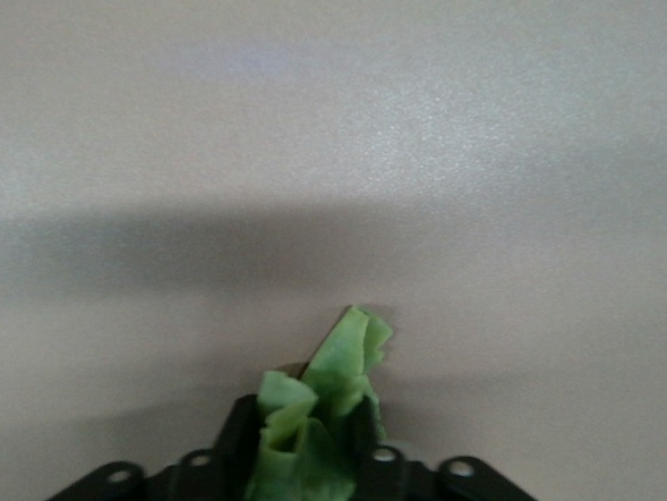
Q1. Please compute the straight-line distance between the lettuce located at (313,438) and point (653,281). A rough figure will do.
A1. 13 centimeters.

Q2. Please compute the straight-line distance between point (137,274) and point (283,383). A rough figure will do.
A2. 6 centimeters.

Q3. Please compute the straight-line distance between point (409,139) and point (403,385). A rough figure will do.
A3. 8 centimeters.

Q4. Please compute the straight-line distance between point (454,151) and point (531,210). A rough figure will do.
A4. 3 centimeters.

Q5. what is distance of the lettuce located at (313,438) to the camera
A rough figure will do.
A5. 13 centimeters.

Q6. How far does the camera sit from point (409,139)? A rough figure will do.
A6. 14 centimeters.

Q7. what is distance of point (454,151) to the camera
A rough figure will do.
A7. 14 centimeters.

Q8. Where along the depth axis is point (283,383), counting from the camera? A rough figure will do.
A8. 14 centimeters.

